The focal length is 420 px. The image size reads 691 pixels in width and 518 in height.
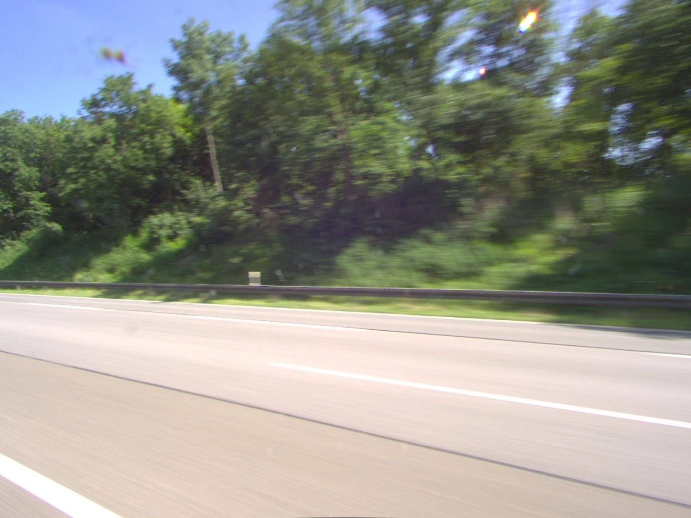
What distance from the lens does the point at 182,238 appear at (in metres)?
31.3

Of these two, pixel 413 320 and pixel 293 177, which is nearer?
pixel 413 320

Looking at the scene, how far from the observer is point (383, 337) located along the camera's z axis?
922 centimetres

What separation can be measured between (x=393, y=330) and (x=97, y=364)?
248 inches

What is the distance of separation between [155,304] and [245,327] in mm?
9168

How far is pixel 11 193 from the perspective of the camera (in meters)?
45.2

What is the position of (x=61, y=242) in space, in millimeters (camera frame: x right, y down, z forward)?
(-26695, -1460, 39851)

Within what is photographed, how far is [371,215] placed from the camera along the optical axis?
23.6 metres

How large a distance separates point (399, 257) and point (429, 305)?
377 cm

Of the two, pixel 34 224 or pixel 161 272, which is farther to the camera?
pixel 34 224

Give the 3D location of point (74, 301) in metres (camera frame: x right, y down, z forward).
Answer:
(-12.60, 1.89, 19.58)

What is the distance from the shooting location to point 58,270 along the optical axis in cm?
3412

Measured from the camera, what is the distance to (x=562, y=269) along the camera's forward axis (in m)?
16.2

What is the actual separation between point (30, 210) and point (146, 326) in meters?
49.5

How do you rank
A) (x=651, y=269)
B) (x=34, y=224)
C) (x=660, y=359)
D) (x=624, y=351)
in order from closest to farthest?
(x=660, y=359), (x=624, y=351), (x=651, y=269), (x=34, y=224)

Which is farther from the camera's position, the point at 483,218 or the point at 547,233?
the point at 483,218

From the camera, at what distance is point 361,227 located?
23.1m

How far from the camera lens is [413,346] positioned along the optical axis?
8059mm

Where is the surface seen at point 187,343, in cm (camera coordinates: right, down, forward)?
(-316, 163, 845)

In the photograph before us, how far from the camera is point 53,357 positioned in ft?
23.5

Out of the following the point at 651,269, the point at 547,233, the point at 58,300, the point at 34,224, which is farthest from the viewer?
the point at 34,224

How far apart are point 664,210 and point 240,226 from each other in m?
24.5

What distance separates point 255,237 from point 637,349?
927 inches
